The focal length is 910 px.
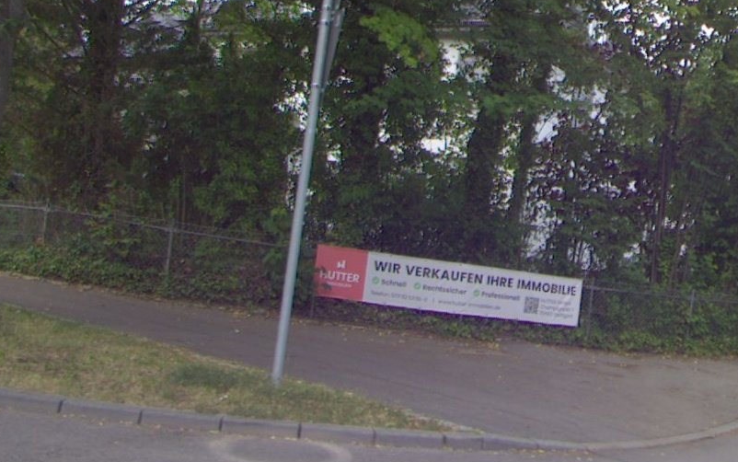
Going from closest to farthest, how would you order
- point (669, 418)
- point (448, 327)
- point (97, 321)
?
1. point (669, 418)
2. point (97, 321)
3. point (448, 327)

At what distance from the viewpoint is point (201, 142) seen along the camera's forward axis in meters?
14.0

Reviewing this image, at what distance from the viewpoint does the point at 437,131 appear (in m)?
13.0

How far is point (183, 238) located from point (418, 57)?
463 cm

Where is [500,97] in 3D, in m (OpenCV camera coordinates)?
(1.71, -1.69, 11.85)

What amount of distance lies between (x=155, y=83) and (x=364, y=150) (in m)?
3.39

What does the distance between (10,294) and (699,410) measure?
855 cm

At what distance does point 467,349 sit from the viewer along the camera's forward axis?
12316mm

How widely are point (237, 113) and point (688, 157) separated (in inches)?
284

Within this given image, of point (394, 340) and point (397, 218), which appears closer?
point (394, 340)

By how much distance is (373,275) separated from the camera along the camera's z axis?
1309cm

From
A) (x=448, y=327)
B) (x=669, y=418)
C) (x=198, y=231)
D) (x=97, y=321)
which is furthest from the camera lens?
(x=198, y=231)

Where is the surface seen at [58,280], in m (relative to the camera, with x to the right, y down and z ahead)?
(-4.28, 0.69, 14.23)

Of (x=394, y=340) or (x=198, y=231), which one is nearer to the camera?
(x=394, y=340)

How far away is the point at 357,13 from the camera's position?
41.7ft

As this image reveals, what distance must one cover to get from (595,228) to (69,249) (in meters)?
7.56

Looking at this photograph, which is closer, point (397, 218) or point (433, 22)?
point (433, 22)

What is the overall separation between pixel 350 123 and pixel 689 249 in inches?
247

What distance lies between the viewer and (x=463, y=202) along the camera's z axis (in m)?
14.6

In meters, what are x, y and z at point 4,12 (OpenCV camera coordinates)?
(-2.94, -1.75, 8.46)

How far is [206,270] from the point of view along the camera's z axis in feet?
44.3

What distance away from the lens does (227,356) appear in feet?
30.7

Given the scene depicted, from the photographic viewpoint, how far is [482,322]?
13.3 meters
